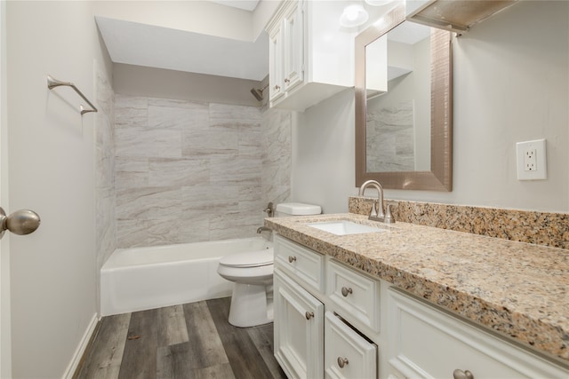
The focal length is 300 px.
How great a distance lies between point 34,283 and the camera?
113 cm

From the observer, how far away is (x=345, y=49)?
1.76 meters

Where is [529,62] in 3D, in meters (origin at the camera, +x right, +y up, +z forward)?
(0.78, 0.41, 0.95)

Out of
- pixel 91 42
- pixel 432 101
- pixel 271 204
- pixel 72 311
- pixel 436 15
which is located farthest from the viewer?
pixel 271 204

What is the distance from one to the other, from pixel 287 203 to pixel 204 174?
48.8 inches

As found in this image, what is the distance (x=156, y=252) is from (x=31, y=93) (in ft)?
7.36

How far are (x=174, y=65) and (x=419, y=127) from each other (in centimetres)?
268

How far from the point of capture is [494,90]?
3.47 feet

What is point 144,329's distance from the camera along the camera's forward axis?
206cm

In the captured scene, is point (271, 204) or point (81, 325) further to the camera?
point (271, 204)

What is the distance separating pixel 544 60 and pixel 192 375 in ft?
6.55

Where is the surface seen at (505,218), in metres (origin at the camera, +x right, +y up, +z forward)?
(0.74, -0.10, 0.99)

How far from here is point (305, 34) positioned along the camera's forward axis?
1686 millimetres

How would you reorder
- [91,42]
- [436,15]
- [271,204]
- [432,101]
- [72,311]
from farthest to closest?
[271,204]
[91,42]
[72,311]
[432,101]
[436,15]

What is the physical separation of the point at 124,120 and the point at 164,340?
2225 mm

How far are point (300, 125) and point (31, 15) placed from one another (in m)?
1.77

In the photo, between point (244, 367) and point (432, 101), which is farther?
point (244, 367)

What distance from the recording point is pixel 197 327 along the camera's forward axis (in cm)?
208

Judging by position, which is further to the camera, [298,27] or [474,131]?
[298,27]

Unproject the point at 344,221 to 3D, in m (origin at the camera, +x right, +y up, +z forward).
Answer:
(0.32, -0.17, 1.58)

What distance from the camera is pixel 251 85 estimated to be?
3611mm

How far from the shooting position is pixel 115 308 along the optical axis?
91.8 inches

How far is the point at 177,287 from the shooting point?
2.51 metres
